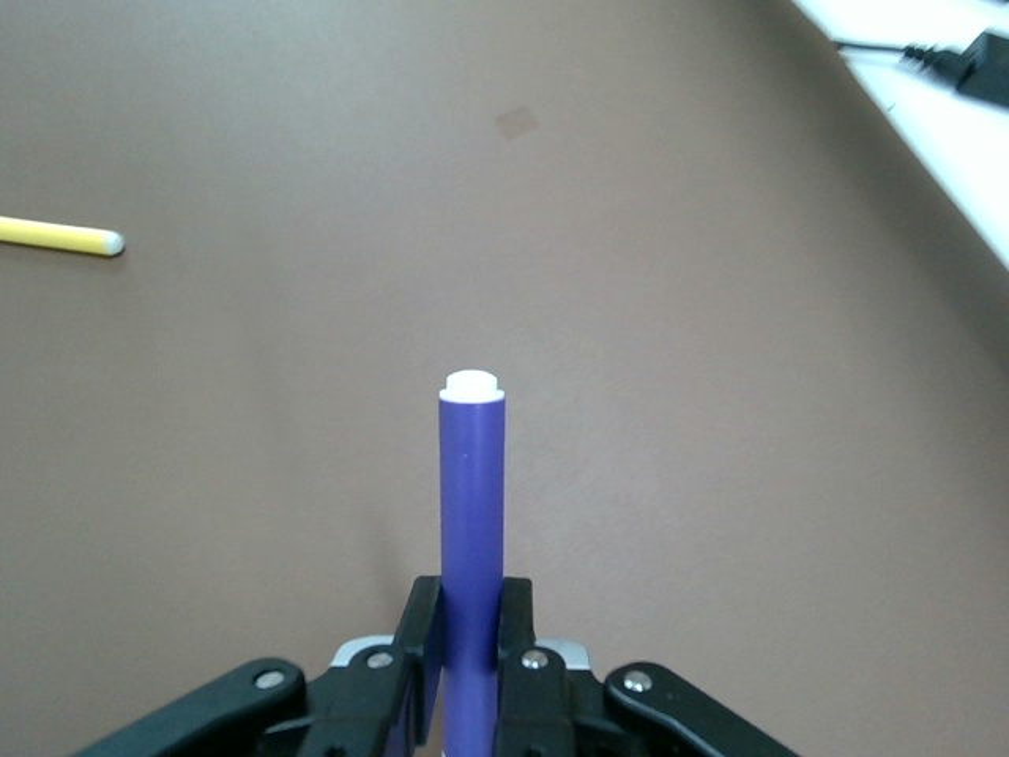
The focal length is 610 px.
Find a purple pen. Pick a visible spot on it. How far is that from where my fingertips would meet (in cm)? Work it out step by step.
Where the fingertips would meet: pixel (471, 616), depth: about 16.4 cm
Purple pen: pixel (470, 401), depth: about 14.1 cm
Forward = object depth - fingertip depth = 14.1 - 16.4 = -2.3 cm
Right of the fingertips: about 0.1 cm
Down from the fingertips: about -5.9 cm
Straight-line distance = sqrt(forward^2 + right^2 + down^2) = sqrt((-2.3)^2 + 0.1^2 + (-5.9)^2) = 6.3 cm
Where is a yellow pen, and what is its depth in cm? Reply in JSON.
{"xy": [85, 240], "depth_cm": 40.5}
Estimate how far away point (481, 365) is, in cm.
40.1
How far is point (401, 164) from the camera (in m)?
0.45
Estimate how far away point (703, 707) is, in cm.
10.2
